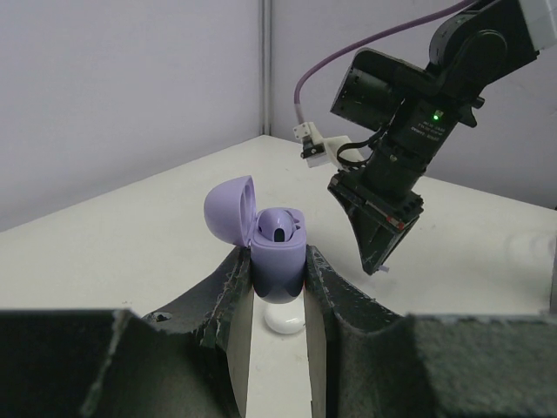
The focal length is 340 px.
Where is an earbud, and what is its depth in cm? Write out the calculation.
Position in the image: (275, 224)
Endpoints: (258, 225), (295, 225)
Span in pixels = 295 - 258 = 37 px
Actual span ≈ 1.4 cm
Depth = focal length * actual span / span in pixels = 340 * 1.4 / 37 = 12.9 cm
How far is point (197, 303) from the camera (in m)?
0.084
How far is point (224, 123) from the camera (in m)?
0.884
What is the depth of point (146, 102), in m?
0.691
